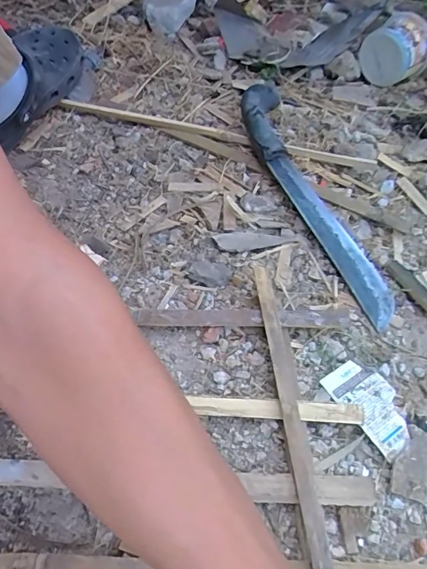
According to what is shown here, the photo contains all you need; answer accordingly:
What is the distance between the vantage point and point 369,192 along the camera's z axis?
584 mm

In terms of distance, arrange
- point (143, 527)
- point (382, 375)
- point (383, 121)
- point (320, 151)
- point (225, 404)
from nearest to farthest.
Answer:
point (143, 527)
point (225, 404)
point (382, 375)
point (320, 151)
point (383, 121)

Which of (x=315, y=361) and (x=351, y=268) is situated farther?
(x=351, y=268)

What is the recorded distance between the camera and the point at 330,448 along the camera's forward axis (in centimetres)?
37.7

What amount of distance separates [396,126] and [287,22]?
386 millimetres

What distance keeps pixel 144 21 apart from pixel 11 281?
2.699 feet

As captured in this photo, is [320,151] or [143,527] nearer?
[143,527]

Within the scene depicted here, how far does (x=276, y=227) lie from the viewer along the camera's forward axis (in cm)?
53.8

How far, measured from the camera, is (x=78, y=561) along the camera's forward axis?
1.001 feet

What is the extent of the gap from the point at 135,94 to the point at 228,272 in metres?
0.388

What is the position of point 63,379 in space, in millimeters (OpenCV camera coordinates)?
(-69, 44, 200)

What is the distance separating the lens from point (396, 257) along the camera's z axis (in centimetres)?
52.1

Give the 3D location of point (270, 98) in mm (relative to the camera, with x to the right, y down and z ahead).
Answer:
(80, -262, 616)

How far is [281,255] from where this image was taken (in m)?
0.511

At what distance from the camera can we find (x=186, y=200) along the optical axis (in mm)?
562

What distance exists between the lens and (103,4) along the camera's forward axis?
0.851m

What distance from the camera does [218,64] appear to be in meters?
0.784

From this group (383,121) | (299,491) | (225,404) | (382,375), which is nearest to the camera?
(299,491)

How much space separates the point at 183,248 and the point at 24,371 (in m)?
0.337

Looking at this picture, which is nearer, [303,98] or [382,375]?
[382,375]

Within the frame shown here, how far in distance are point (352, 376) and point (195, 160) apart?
0.360m

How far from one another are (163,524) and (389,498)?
234 mm

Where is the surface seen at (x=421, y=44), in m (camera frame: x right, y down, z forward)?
(0.339, -0.391, 0.712)
